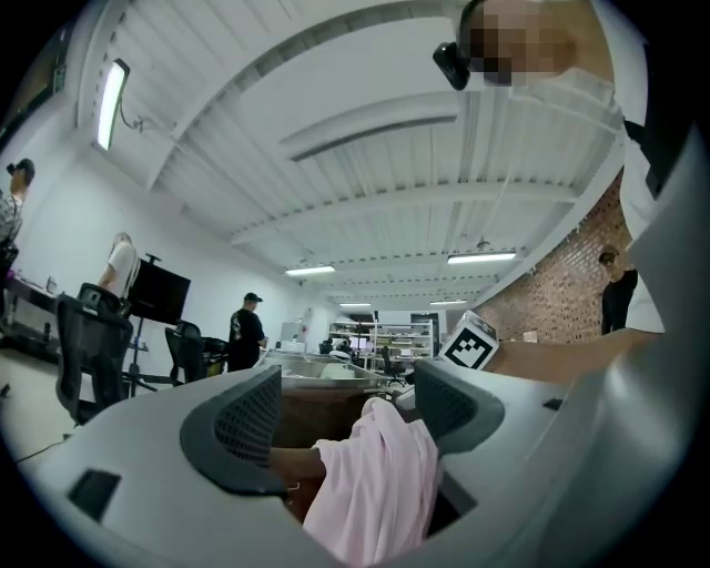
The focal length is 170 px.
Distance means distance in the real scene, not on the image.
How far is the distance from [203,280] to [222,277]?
39.2 centimetres

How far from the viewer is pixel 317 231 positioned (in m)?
2.83

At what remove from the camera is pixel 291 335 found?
13.613ft

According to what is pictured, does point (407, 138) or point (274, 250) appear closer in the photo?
point (407, 138)

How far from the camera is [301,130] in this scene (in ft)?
3.29

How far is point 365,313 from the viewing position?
5.74 m

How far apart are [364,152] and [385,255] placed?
2.26 meters

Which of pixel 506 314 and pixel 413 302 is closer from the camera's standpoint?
pixel 506 314

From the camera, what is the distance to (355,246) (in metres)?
3.27

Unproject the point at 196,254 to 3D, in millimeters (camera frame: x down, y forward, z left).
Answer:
(-466, 2316, 2755)

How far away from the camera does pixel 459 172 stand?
1500 millimetres

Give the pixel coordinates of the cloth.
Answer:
(378,488)

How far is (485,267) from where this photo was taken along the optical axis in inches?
139.07

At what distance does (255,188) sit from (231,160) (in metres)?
0.49

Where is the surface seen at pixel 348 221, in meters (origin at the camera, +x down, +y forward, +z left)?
(-0.942, 2.550, 0.050)

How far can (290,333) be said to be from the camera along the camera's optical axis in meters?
4.20

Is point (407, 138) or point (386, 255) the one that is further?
point (386, 255)

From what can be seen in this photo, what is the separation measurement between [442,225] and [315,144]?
2180 mm
